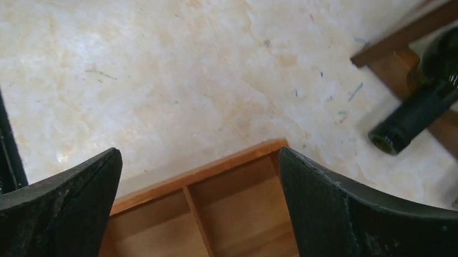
What is the lateral distance, with direction, from the gripper tips to the bottle seen at <439, 92>?
right: 20.5 centimetres
Report the distance the bottle seen at <439, 92> lies ahead of the fingertips along the gripper's heading.
around 8.0 centimetres
